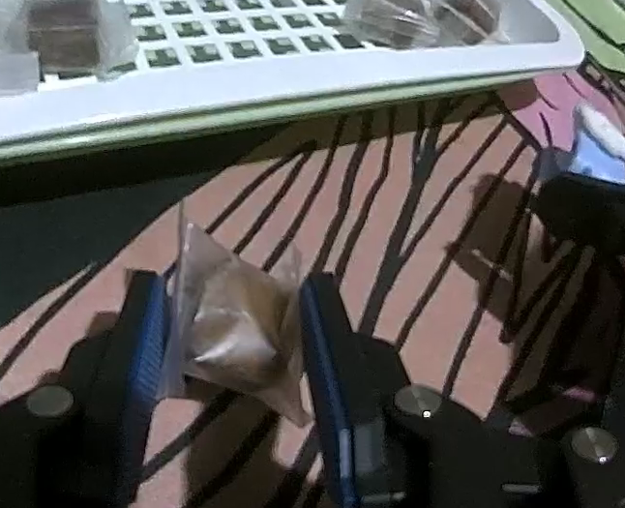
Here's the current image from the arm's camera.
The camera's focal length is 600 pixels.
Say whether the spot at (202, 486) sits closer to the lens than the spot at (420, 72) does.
yes
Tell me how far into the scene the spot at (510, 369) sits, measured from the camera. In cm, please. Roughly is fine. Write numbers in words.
seventeen centimetres
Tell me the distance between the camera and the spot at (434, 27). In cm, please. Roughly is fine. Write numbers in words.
twenty-two centimetres
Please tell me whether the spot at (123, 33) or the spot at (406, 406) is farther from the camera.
the spot at (123, 33)
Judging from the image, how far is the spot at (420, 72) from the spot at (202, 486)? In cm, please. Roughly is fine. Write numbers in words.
fourteen centimetres
